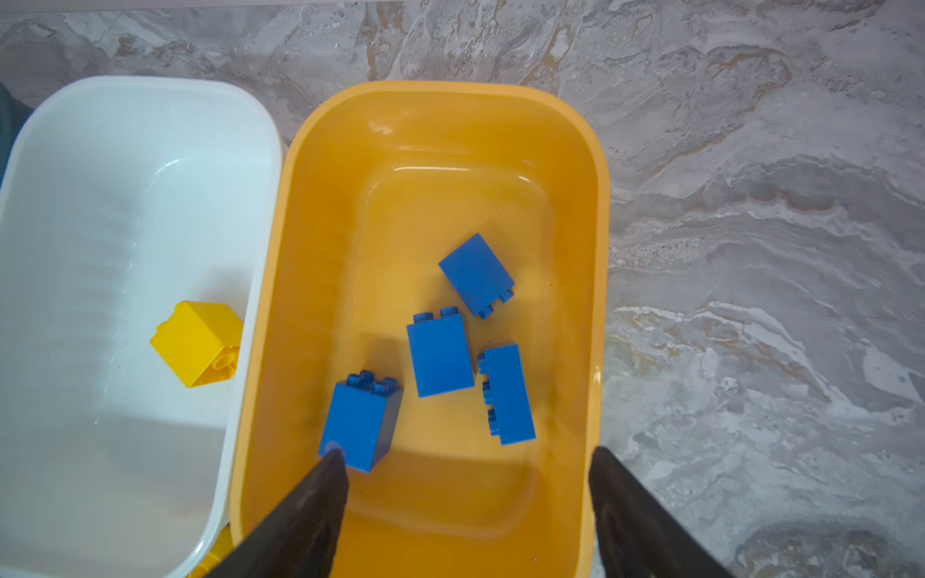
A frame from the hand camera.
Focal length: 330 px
* **measured fingertip distance to the blue brick seen at column 363, row 425:** 10.4 centimetres.
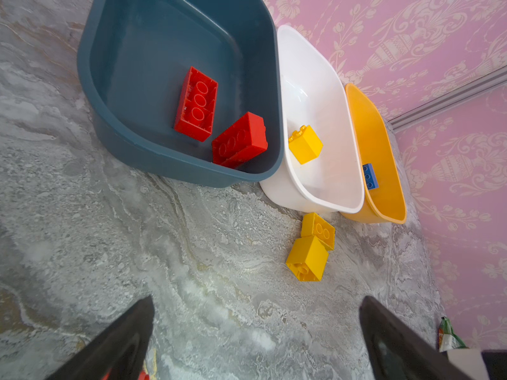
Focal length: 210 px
* **measured fingertip distance to the teal tub seen at column 152, row 148:** 10.3 centimetres.
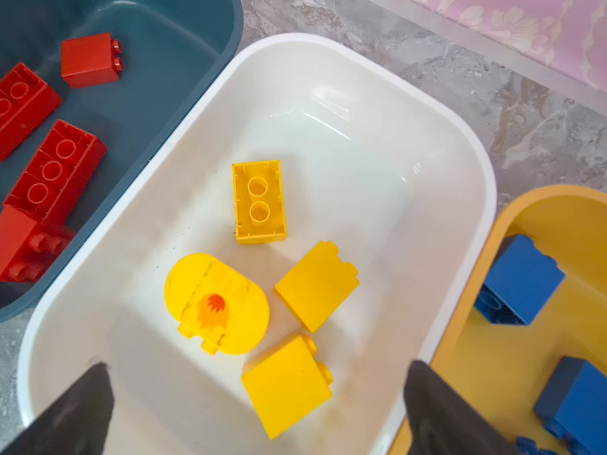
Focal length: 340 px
* **measured fingertip distance to the yellow-orange tub seen at column 606, row 234:** 21.6 centimetres.
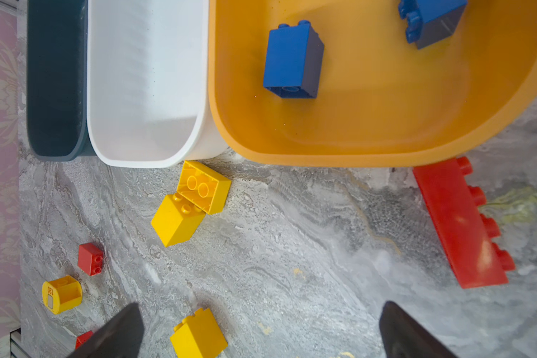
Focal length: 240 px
* **measured fingertip distance to the long red brick seen at column 460, row 225:** 11.4 centimetres.
